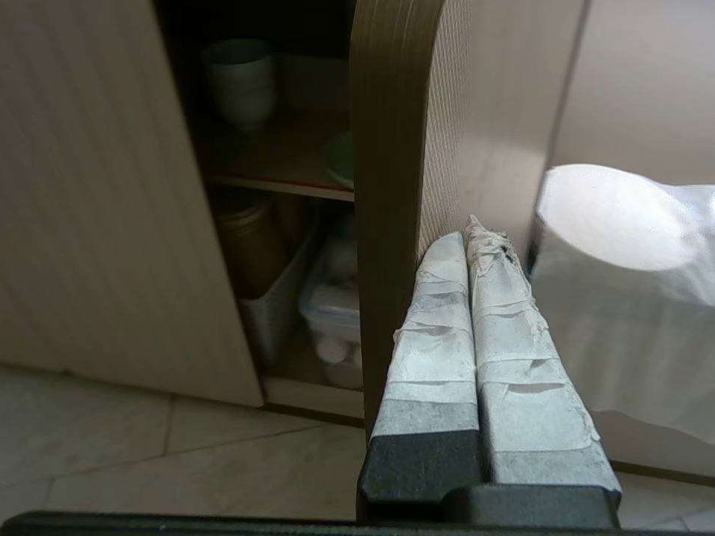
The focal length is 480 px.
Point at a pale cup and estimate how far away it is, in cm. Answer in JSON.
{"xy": [240, 79], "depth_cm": 74.1}
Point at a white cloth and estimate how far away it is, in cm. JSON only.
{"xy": [707, 312], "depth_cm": 63.5}
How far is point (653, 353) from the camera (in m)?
0.698
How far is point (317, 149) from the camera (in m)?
0.798
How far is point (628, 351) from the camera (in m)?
0.702
